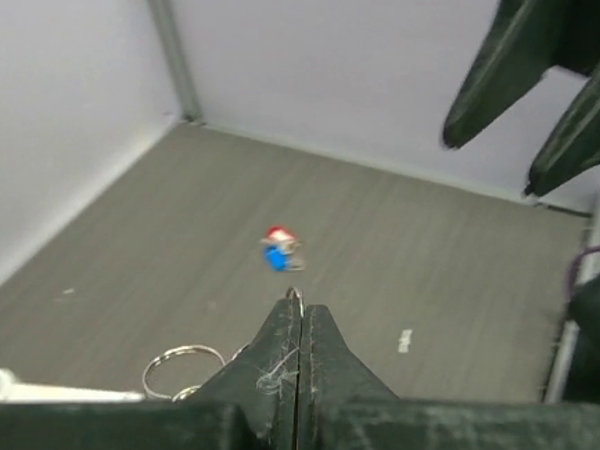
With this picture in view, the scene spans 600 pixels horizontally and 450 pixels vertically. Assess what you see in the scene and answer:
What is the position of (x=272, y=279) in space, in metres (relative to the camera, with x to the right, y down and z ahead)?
(-0.036, 0.071, 0.712)

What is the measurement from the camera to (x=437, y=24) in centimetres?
71.3

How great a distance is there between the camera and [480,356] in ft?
1.940

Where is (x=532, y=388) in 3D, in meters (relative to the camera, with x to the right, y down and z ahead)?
(0.244, 0.172, 0.557)

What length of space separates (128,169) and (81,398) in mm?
443

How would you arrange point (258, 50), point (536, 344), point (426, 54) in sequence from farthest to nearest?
point (258, 50) > point (426, 54) > point (536, 344)

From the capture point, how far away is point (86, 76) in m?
0.838

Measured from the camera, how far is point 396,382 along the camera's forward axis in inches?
22.88

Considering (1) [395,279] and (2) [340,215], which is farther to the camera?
(2) [340,215]

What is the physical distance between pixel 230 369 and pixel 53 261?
77.4cm

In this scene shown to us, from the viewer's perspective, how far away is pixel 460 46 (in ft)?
2.338

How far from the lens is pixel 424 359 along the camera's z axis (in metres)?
0.598

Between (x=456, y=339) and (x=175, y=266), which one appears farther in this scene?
(x=175, y=266)

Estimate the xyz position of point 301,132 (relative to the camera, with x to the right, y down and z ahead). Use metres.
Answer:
(0.002, -0.160, 0.951)

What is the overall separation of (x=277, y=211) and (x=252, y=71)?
26.4cm

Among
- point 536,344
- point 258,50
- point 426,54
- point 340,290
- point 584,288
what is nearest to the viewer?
point 584,288

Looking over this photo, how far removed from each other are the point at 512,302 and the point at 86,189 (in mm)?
663

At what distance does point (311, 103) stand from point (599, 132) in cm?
75.0

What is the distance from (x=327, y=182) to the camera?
33.09 inches

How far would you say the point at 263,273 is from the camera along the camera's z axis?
72.0cm

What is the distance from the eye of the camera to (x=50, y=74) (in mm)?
785

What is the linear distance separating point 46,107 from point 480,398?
698 millimetres

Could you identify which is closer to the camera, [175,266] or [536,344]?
[536,344]
